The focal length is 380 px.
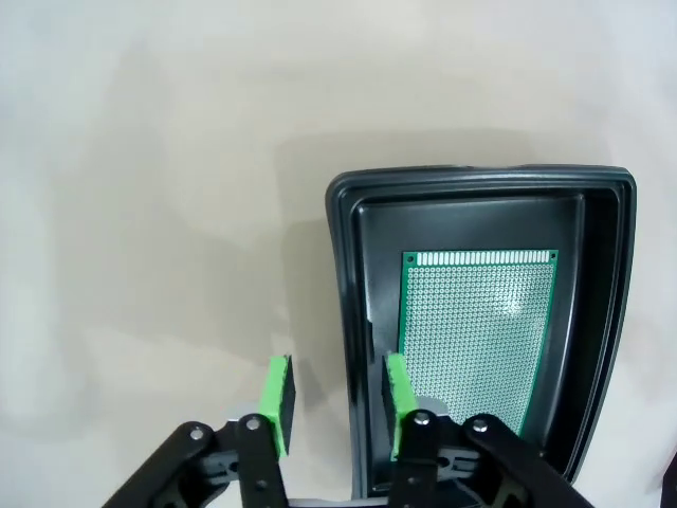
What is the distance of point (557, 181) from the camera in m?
0.13

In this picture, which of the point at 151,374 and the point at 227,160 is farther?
the point at 151,374

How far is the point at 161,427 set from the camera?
0.18m

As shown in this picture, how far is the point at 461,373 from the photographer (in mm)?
181

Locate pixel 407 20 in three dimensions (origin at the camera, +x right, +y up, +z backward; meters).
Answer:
(0.029, 0.101, -0.138)

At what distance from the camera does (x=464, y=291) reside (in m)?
0.17

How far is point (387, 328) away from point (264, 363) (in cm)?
6.0

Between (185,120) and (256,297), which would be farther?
(256,297)

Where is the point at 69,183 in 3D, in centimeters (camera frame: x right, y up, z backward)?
(-12.7, 3.5, -14.5)

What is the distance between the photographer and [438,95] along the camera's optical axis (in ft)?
0.48

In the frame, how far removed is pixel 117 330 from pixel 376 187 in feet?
0.46

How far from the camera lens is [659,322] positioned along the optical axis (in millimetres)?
189

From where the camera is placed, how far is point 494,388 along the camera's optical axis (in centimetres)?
18.5

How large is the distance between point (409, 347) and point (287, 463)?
0.10 meters

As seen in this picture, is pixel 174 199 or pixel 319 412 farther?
pixel 319 412

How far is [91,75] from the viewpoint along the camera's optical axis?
5.27 inches

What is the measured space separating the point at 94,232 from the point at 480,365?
19.9cm

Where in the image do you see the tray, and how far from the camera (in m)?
(344, 319), 0.132 m

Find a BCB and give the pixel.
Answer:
[476,323]
